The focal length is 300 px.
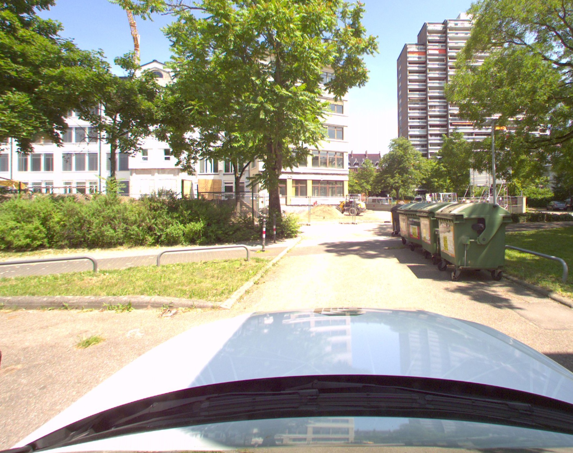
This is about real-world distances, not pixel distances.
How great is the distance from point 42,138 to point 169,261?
769 centimetres

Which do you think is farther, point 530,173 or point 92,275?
point 530,173

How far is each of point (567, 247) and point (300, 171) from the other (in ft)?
113

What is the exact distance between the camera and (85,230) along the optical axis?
11.2 metres

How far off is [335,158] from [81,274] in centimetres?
3846

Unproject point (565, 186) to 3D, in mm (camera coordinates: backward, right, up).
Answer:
(-39659, 43797, 5945)

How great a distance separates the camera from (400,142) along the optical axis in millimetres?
47754

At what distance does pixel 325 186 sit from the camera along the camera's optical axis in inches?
1635

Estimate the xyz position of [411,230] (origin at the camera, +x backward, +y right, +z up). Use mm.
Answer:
(-8445, 3785, -136)

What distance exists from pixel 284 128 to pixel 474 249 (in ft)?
23.9

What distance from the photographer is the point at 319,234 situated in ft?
47.3

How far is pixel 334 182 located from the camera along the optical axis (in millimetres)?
42668

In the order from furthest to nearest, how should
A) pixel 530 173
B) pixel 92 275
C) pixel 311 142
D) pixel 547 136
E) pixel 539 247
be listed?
1. pixel 530 173
2. pixel 547 136
3. pixel 311 142
4. pixel 539 247
5. pixel 92 275

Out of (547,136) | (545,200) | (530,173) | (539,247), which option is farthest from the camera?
(545,200)

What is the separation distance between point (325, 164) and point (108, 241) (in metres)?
40.6

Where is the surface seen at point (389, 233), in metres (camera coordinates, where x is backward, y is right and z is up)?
(-14.23, 5.18, -0.35)

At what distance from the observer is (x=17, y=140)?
12827 millimetres

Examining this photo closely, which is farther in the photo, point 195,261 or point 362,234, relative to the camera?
point 362,234

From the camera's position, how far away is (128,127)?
1257 centimetres

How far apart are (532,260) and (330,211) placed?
25.3 metres

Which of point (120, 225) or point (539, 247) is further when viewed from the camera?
point (120, 225)

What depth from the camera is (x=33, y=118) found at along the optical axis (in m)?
10.8

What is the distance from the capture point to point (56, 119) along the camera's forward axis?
463 inches
